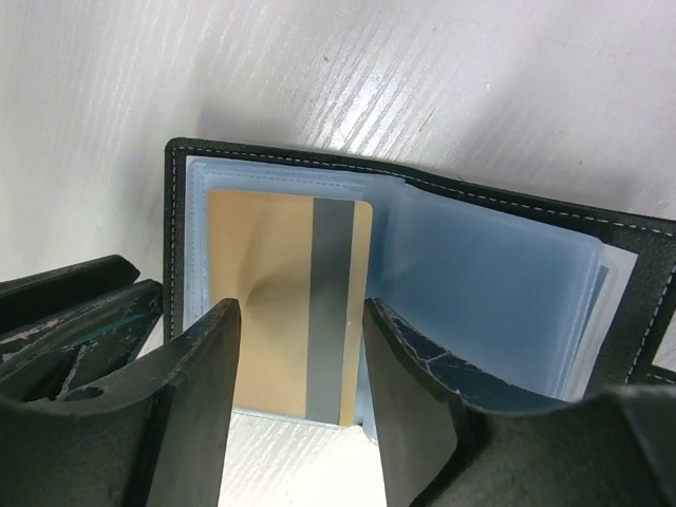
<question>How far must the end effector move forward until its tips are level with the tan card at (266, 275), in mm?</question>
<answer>11 mm</answer>
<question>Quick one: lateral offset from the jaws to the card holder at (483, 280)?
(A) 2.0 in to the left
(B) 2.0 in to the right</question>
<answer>B</answer>
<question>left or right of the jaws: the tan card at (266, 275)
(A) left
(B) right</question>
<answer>A</answer>
